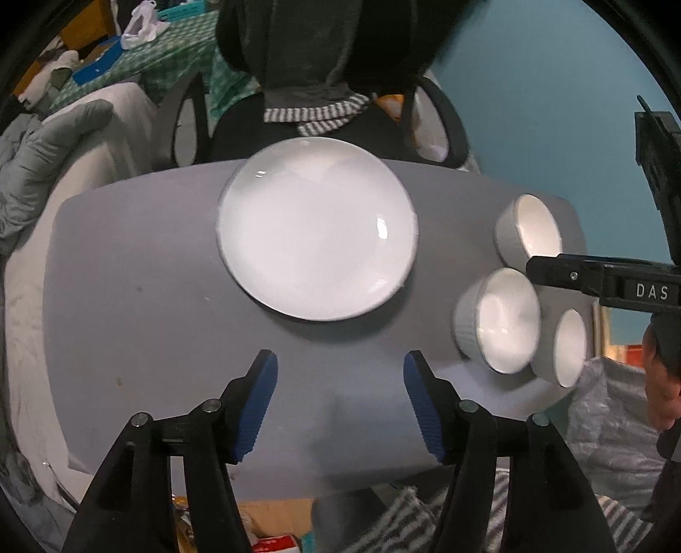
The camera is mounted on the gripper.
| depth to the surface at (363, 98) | 51.6 cm |
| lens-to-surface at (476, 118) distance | 62.0 cm |
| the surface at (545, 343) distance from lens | 25.4 cm |
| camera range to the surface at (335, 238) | 24.8 cm |
